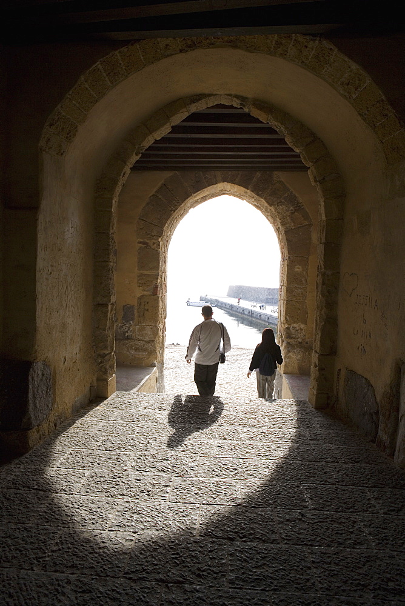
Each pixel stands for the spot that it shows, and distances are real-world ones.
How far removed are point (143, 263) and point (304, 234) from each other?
231 centimetres

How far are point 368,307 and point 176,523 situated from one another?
1979mm

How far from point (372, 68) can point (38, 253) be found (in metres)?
2.39

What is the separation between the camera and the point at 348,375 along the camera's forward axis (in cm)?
332

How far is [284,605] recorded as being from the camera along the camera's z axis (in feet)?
4.74

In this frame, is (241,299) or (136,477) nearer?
(136,477)

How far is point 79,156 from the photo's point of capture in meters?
3.11

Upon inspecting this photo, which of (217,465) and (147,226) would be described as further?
(147,226)

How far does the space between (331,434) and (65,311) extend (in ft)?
7.09

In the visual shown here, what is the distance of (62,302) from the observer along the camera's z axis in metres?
3.01

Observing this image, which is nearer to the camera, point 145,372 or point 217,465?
point 217,465

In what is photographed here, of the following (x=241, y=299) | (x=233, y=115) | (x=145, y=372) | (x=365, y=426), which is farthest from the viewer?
(x=241, y=299)

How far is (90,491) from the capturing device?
2141mm

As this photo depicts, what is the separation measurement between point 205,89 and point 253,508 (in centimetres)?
314

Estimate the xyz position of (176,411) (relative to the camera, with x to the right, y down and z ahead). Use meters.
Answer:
(-0.21, 0.90, 3.42)

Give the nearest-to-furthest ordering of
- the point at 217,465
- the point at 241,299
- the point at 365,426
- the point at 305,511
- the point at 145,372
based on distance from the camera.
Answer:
the point at 305,511 < the point at 217,465 < the point at 365,426 < the point at 145,372 < the point at 241,299

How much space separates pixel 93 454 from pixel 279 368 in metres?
3.94

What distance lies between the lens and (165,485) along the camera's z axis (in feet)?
7.26

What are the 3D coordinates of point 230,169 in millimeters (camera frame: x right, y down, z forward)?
(374, -1771, 5453)

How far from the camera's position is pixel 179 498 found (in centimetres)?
209

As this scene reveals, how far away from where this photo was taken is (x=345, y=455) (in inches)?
104

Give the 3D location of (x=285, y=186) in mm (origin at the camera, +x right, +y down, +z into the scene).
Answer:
(1149, -1612, 5715)

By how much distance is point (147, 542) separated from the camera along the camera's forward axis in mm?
1759
